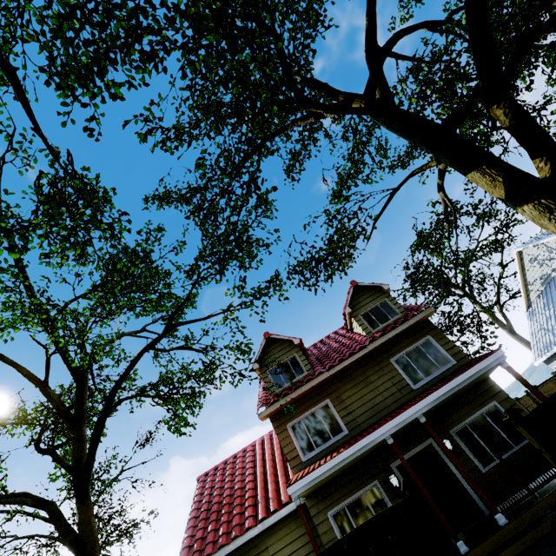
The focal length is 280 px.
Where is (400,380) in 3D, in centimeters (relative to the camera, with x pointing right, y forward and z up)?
(483, 1101, -408)

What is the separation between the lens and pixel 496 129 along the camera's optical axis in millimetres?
6422

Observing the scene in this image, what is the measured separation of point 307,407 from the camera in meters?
11.3

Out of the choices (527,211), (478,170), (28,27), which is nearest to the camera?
(527,211)

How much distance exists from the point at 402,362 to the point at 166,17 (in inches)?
502

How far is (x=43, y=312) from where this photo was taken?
9875 mm

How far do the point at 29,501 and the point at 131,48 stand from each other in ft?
46.2

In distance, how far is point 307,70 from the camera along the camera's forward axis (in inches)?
478

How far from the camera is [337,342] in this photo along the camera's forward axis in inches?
559

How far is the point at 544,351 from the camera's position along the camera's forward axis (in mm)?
19891

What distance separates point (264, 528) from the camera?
9.80 m

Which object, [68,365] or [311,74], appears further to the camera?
[311,74]

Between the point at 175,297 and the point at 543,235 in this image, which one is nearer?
the point at 175,297

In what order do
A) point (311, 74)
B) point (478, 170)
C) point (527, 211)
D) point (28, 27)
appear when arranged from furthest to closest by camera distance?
point (311, 74) > point (28, 27) > point (478, 170) > point (527, 211)

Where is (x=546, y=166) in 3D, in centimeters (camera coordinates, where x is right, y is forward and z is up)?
(391, 406, 163)

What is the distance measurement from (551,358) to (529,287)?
5.45 m

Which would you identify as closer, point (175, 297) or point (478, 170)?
point (478, 170)

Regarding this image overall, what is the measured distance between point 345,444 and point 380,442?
1384 millimetres

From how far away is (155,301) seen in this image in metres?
13.9

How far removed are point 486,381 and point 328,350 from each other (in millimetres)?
6227

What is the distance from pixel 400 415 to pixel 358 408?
2471 millimetres

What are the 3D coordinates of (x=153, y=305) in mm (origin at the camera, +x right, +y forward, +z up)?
(-6397, 14266, -1404)

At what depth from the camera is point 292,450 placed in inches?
418
